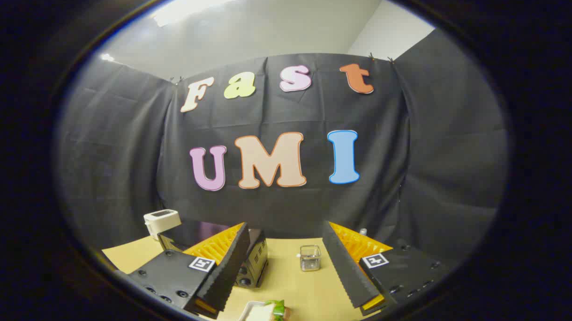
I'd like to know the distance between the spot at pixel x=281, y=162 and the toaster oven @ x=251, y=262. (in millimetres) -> 543 millimetres
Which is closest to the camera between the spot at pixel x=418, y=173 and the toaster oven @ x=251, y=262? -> The toaster oven @ x=251, y=262
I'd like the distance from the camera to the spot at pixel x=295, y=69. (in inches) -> 31.5 inches
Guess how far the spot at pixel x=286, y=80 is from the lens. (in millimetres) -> 805 millimetres
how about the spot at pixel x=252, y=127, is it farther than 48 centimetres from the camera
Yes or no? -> Yes
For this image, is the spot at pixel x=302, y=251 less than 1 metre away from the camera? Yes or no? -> Yes
